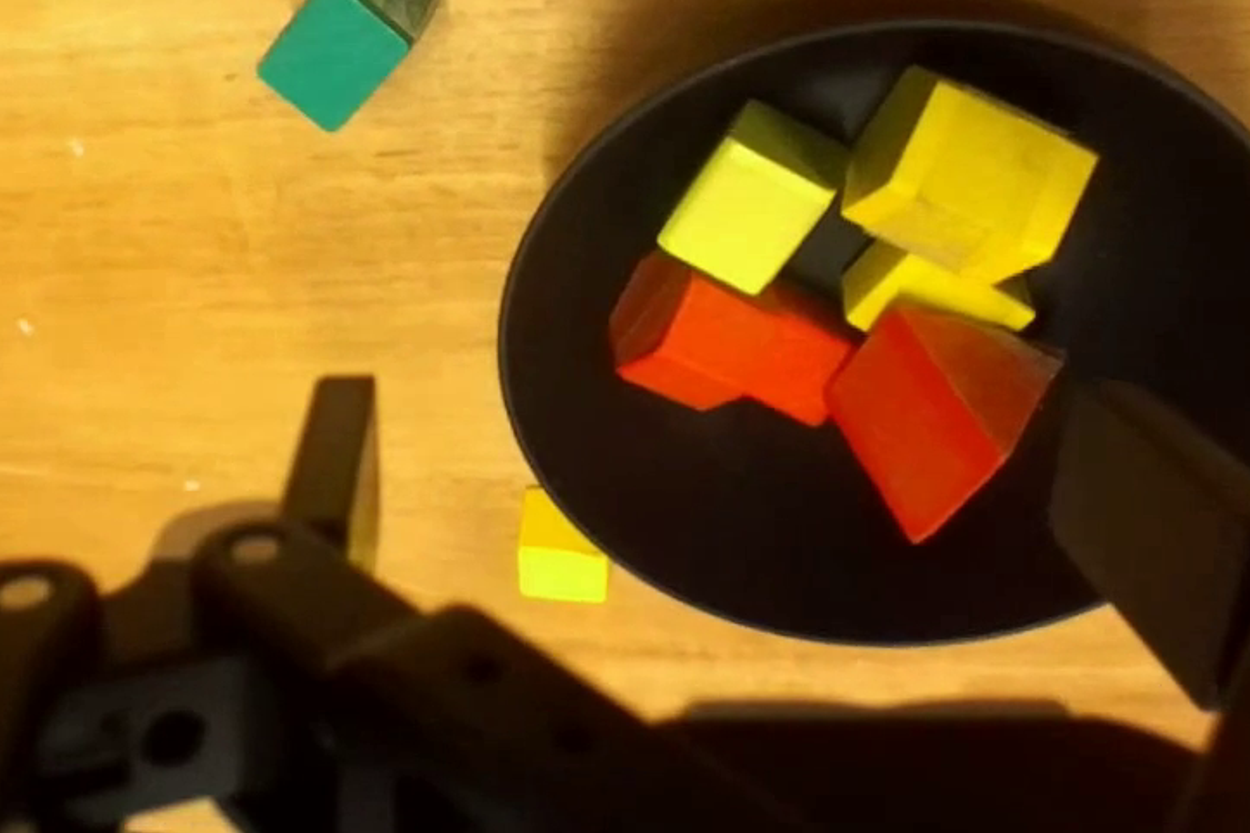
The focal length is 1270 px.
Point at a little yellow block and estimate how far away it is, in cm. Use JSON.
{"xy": [970, 178], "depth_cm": 27.4}
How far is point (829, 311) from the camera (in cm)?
33.1
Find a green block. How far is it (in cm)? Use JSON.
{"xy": [339, 49], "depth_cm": 28.6}
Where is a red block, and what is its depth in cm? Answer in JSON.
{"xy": [939, 386], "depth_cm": 29.0}
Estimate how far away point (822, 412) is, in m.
0.333
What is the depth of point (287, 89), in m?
0.295
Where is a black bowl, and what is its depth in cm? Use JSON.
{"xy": [725, 498], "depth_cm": 34.4}
